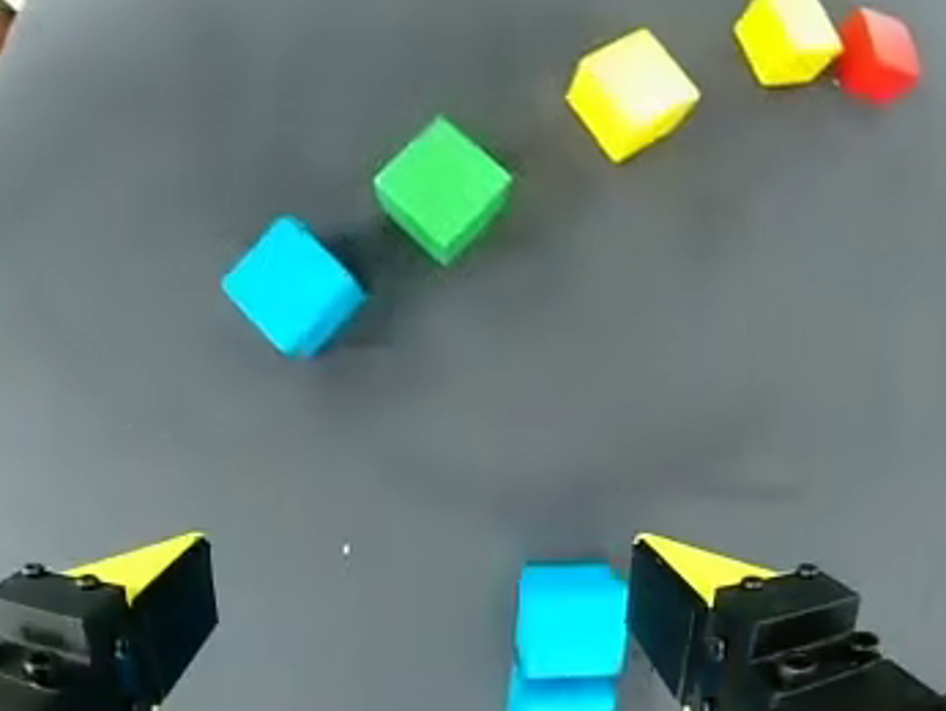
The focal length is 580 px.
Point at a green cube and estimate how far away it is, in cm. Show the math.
Position in the image: (444, 190)
Opposite edges: (403, 229), (483, 149)
Apparent size = √((483 - 403)² + (229 - 149)²) = 113 px
Real size ≈ 3.3 cm
Depth = focal length × real size / apparent size = 580 × 3.3 / 113 = 16.9 cm
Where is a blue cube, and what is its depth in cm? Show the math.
Position in the image: (288, 285)
Opposite edges: (258, 325), (329, 253)
Apparent size = √((329 - 258)² + (325 - 253)²) = 101 px
Real size ≈ 2.9 cm
Depth = focal length × real size / apparent size = 580 × 2.9 / 101 = 16.7 cm
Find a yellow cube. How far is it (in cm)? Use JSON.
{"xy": [786, 31], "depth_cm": 16.7}
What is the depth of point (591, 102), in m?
0.18
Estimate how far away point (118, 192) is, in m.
0.20
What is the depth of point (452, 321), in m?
0.19
